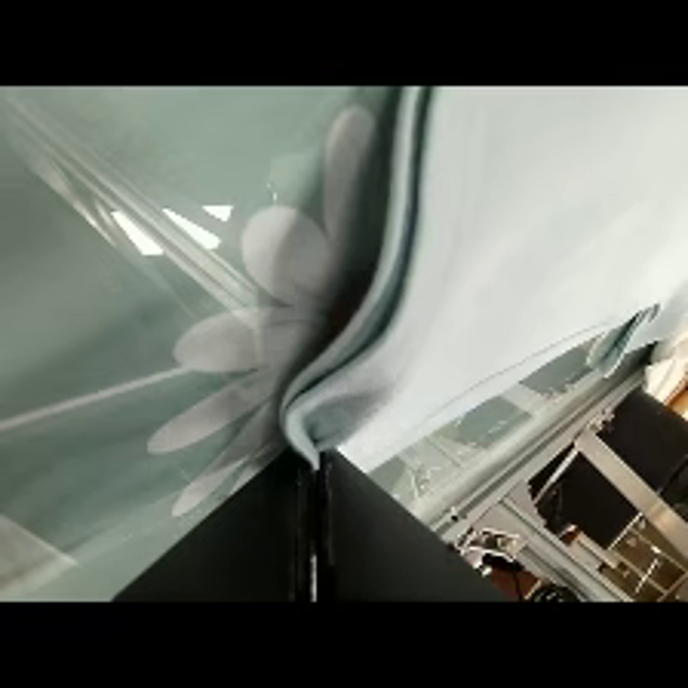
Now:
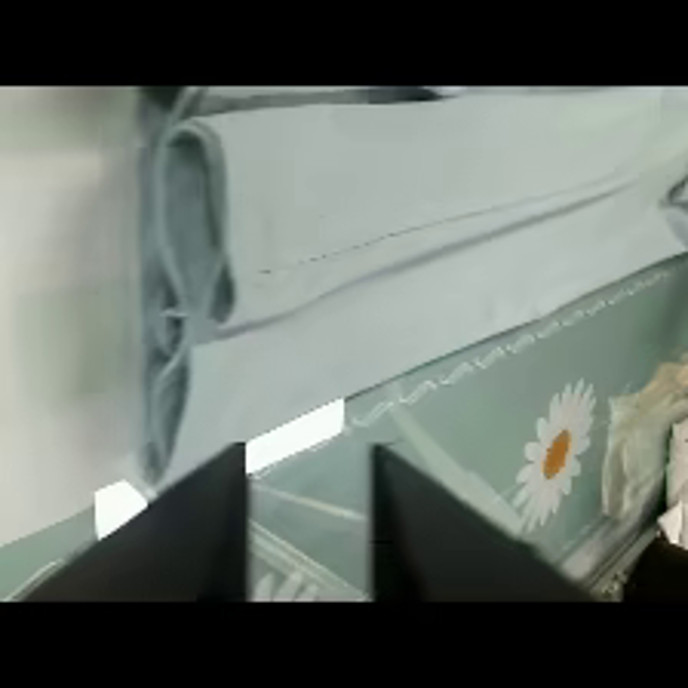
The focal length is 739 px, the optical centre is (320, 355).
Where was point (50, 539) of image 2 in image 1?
out of view
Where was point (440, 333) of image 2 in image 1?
out of view
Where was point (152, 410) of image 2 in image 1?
out of view
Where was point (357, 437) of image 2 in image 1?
out of view
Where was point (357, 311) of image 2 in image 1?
out of view
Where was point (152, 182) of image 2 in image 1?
out of view
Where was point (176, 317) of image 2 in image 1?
out of view
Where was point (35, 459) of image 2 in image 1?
out of view
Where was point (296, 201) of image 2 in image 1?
out of view
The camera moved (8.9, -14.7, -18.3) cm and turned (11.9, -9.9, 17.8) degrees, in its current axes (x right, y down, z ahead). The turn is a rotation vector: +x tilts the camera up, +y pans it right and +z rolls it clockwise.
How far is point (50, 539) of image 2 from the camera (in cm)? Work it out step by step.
Match in image 1: out of view, so can't triangulate
Depth by eye ≈ 24.8 cm
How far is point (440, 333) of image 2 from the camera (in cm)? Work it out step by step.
Match in image 1: out of view, so can't triangulate
Depth by eye ≈ 38.7 cm
